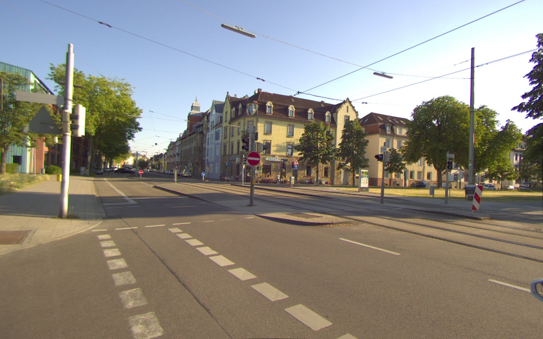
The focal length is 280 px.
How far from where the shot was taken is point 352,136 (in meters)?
40.5

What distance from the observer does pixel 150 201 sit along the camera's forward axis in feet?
38.8

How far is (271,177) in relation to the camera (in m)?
49.8

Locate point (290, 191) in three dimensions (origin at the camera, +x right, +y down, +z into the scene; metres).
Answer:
(1.31, 1.46, 21.50)

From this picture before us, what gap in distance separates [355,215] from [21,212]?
393 inches

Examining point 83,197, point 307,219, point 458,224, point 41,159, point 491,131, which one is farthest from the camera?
point 491,131

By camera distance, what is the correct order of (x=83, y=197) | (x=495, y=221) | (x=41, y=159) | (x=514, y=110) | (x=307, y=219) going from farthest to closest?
(x=41, y=159) > (x=514, y=110) > (x=83, y=197) > (x=495, y=221) > (x=307, y=219)

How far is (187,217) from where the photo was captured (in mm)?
8208

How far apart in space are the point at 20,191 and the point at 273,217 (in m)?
11.9

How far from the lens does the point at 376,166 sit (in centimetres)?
6196

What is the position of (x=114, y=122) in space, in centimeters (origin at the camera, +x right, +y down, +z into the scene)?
(-2844, -839, 4968)

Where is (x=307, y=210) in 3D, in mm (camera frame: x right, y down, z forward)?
(1187, 1309, 9709)

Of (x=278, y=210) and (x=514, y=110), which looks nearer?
(x=278, y=210)

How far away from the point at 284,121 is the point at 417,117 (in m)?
23.8

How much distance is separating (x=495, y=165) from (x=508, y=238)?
213 ft

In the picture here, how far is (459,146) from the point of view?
45649 millimetres

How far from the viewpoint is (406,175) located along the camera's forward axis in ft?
217

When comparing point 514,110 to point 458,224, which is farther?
point 514,110

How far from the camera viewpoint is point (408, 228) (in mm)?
7568

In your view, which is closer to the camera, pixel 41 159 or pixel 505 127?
pixel 41 159

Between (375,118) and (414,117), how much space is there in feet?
43.0

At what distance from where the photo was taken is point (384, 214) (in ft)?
33.4

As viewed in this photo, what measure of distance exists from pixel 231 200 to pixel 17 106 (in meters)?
26.9
